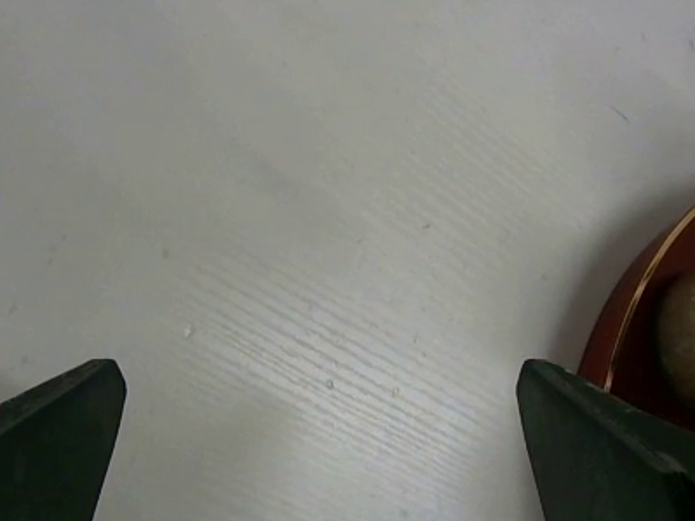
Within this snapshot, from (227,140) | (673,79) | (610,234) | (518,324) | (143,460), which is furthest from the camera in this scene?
(673,79)

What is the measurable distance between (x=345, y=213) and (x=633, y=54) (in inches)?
6.54

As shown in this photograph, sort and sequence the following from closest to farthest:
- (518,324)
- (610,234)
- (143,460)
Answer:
(143,460) → (518,324) → (610,234)

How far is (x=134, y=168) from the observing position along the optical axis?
21.1 centimetres

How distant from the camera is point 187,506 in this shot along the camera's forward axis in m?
0.197

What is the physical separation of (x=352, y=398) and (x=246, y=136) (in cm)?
9.4

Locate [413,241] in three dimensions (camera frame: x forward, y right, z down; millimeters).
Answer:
(246, 24, -7)

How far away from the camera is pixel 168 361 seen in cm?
20.3

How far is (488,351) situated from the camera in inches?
9.82

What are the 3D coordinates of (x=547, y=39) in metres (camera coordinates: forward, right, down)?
(0.291, 0.084, -0.092)

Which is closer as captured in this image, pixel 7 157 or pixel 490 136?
pixel 7 157

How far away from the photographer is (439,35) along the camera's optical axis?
0.268m

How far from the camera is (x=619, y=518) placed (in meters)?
0.094

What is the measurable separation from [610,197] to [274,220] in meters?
0.149

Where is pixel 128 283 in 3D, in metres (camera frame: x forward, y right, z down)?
(0.203, -0.066, 0.007)

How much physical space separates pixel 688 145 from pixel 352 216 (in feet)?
0.576

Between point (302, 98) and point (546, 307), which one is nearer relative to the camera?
point (302, 98)

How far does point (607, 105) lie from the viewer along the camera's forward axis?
29.7 centimetres

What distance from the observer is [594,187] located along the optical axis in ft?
0.936

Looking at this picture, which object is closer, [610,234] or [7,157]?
[7,157]

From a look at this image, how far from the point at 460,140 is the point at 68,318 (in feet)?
0.506

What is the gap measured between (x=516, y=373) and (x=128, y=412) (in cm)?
13.9

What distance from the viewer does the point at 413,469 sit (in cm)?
22.9
